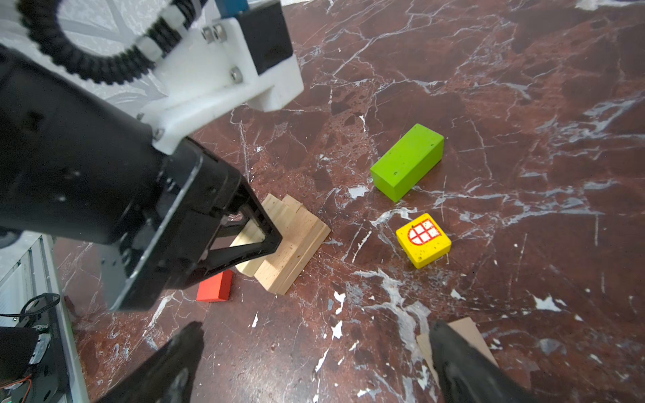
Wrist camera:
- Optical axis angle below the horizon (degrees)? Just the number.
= 54
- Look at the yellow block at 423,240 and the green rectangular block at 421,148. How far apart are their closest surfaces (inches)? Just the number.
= 1.1
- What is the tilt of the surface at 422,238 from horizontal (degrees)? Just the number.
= 2
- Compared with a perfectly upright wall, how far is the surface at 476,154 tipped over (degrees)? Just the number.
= 90
